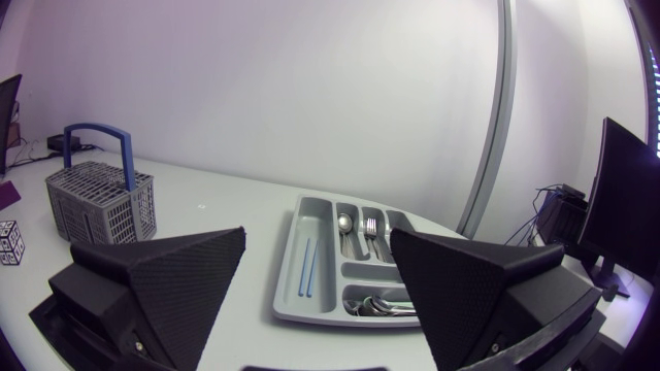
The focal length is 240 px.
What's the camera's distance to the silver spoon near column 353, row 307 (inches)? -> 11.8 in
